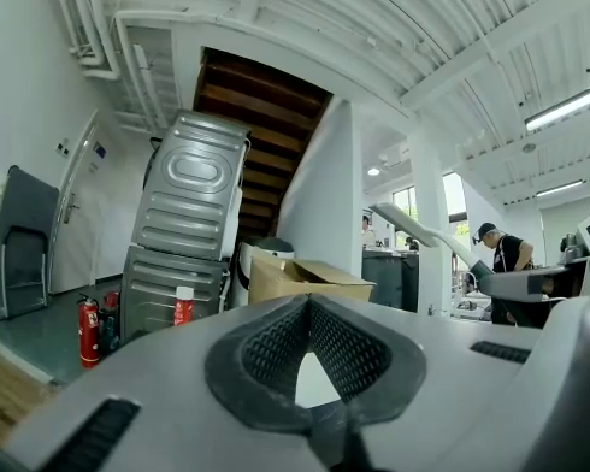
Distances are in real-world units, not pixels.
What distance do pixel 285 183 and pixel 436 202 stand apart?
5.666ft

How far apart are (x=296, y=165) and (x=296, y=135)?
1.171 feet

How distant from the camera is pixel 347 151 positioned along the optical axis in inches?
53.95

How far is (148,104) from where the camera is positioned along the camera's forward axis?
135.6 centimetres

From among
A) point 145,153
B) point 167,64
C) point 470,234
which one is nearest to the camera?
point 167,64

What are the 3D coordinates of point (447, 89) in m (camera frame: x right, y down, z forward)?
(1.417, -1.304, 1.020)

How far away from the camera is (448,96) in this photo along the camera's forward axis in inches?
48.67

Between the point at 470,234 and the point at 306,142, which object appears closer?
the point at 306,142

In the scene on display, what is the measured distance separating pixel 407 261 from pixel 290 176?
161.8 cm

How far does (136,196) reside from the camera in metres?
2.114

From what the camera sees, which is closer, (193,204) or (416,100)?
(193,204)

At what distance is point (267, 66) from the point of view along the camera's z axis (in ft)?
4.079

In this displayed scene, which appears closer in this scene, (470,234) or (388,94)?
(388,94)

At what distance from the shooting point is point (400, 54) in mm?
942

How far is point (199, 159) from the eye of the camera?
2.906ft

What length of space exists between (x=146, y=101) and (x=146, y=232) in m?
1.719

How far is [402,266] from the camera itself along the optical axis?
5.097 feet

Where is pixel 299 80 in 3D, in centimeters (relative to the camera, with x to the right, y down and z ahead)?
(2.7, -149.0, 136.2)

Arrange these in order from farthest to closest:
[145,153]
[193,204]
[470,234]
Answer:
1. [470,234]
2. [145,153]
3. [193,204]

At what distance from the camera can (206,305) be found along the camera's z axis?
0.870 meters

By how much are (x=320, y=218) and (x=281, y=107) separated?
1.195m

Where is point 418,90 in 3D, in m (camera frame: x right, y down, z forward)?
(1.217, -1.387, 1.208)

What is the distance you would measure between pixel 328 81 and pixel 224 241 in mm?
1487
